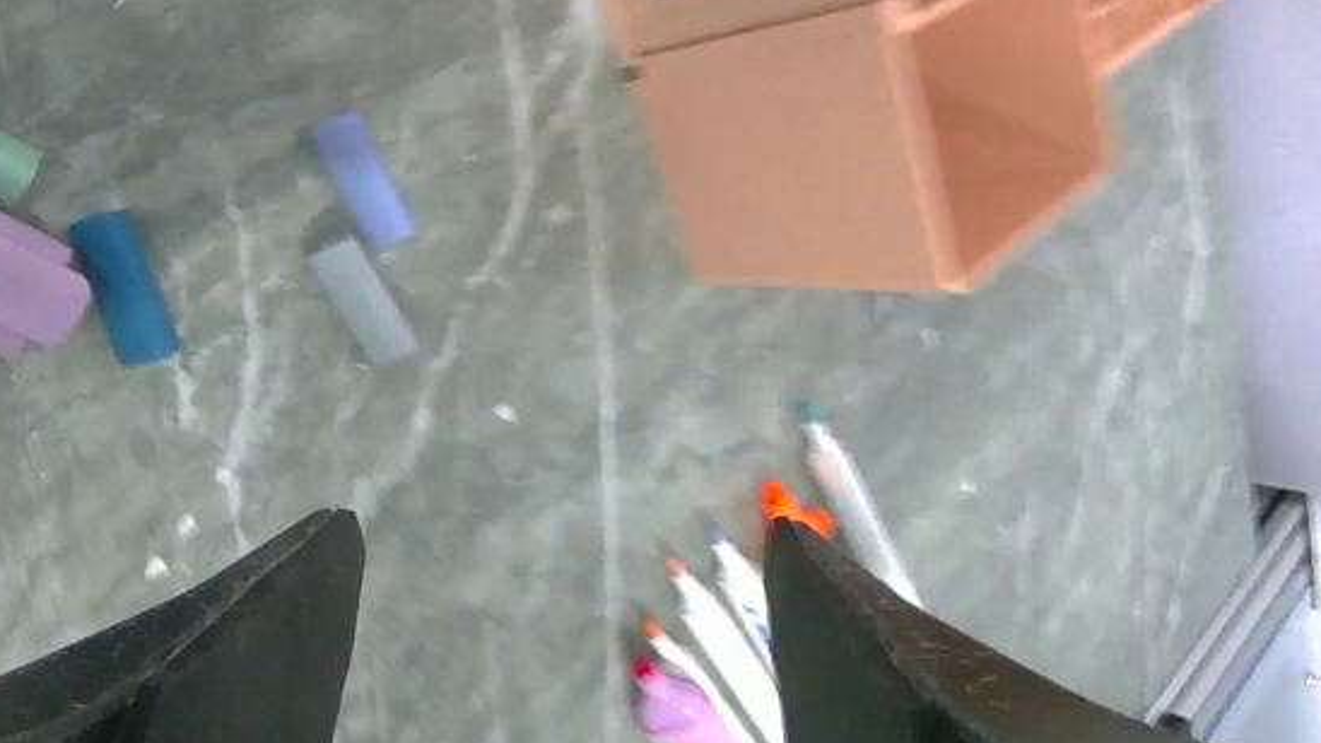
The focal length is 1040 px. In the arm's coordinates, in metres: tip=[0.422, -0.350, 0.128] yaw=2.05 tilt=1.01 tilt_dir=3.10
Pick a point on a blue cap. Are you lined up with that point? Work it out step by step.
Blue cap: at (107, 242)
Spot straight below the gripper: (274, 459)
Offset right in the picture ≈ -0.037 m
Offset up in the picture ≈ 0.046 m
Picture right, in the arm's axes = (cos(yaw), sin(yaw)) = (cos(2.05), sin(2.05)) = (-0.461, 0.887)
Picture up, in the arm's axes = (-sin(yaw), cos(yaw)) = (-0.887, -0.461)
Move = offset right * picture right + offset up * picture up = -0.037 * (-0.461, 0.887) + 0.046 * (-0.887, -0.461) = (-0.024, -0.054) m
Target = tip + move = (0.422, -0.350) + (-0.024, -0.054) = (0.398, -0.404) m
Length of the move = sqrt((-0.024)^2 + (-0.054)^2) = 0.059 m
Lined up (within 0.02 m)? 0.059 >= 0.02, so no
